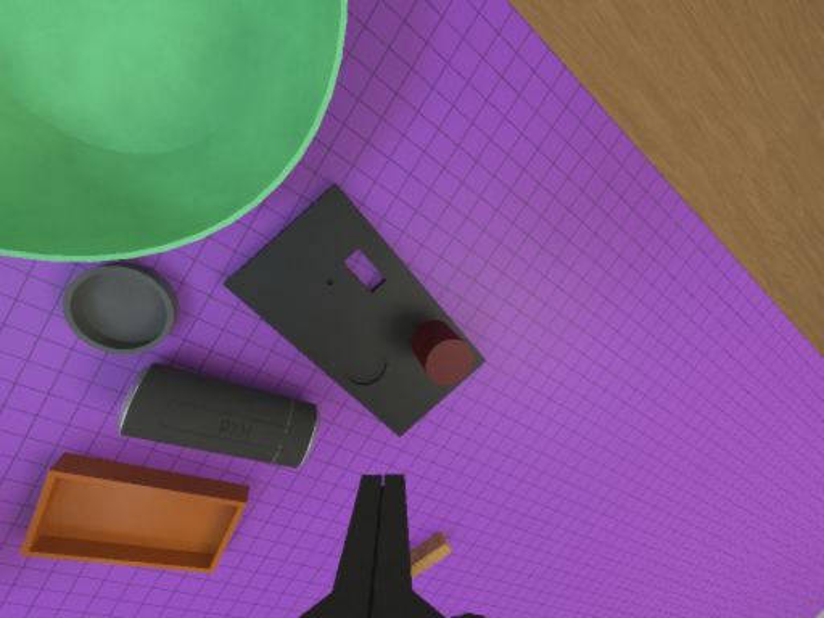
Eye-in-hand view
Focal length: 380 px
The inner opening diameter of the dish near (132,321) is 6cm.
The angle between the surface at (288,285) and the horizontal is 0 deg.
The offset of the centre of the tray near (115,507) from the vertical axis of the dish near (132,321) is 19cm.
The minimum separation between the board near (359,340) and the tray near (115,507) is 13cm.
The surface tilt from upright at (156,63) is 90 deg.
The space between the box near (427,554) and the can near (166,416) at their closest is 21cm.
